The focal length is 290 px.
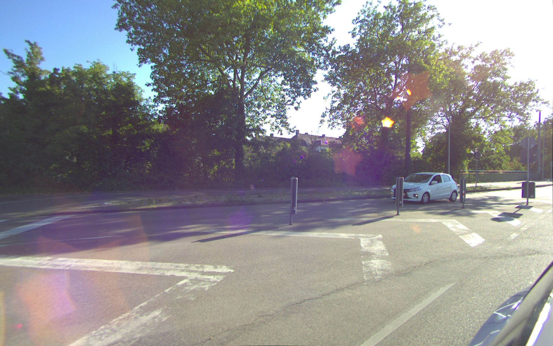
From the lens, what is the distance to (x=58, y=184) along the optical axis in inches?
612

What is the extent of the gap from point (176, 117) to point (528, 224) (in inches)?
681

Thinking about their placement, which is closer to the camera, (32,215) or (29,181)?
(32,215)

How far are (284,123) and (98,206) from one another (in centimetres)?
1414

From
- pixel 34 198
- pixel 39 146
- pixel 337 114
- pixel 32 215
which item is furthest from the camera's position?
pixel 337 114

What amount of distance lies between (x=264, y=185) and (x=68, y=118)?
12498 millimetres

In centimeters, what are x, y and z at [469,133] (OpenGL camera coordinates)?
(2087, 374, -3033)

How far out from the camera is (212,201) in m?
12.2

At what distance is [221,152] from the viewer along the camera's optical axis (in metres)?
19.3

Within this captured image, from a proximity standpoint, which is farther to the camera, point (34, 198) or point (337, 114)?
point (337, 114)

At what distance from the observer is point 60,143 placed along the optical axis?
54.5 ft

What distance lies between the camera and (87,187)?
16.0m

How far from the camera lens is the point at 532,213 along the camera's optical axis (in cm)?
999

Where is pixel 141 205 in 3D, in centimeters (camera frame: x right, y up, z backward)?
(-508, -132, -1106)

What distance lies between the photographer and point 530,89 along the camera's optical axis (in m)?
25.8

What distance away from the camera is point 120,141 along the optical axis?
18.9 meters

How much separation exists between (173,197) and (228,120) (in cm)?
632

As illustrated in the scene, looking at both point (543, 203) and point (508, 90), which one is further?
point (508, 90)

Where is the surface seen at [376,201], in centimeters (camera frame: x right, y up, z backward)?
(507, -148, -1404)

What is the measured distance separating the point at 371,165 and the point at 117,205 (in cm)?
1976

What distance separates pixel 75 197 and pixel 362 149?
22.2 m

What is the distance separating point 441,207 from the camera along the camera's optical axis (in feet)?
38.3

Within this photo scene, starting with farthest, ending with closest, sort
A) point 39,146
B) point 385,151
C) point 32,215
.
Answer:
1. point 385,151
2. point 39,146
3. point 32,215
